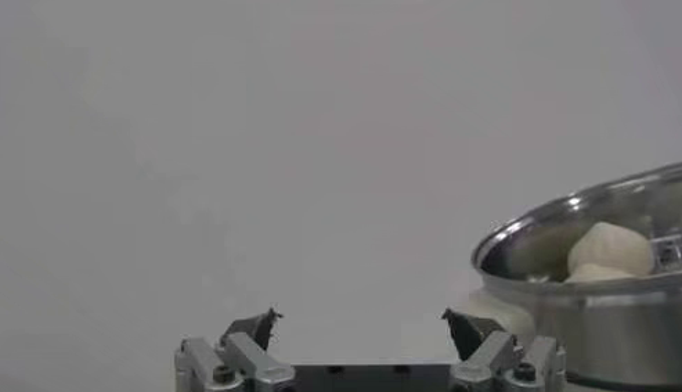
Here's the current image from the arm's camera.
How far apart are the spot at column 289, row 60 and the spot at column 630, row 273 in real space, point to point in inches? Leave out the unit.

19.5

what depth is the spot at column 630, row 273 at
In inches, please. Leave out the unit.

15.7

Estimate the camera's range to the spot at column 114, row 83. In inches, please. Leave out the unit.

24.7

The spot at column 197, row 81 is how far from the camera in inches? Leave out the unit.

25.3

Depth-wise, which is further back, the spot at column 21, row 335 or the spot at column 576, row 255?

spot at column 21, row 335

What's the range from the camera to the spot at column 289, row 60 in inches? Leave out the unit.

26.0

